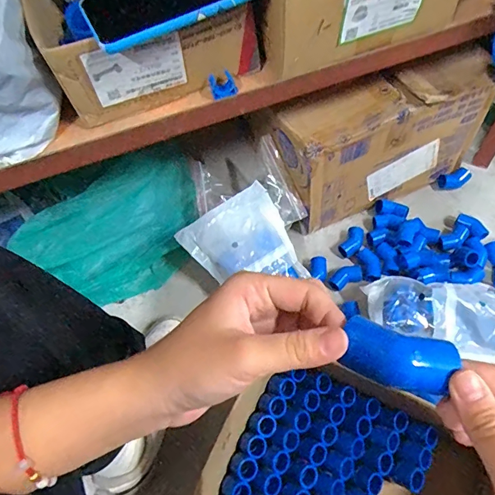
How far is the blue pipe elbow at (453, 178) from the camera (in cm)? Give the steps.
Edges: (435, 186), (471, 172)
Real size ≈ 6.9 cm
Apparent size = √((471 - 435)² + (186 - 172)²) = 39 px
Focal length ≈ 430 px
Depth = focal length × real size / apparent size = 430 × 6.9 / 39 = 76.1 cm
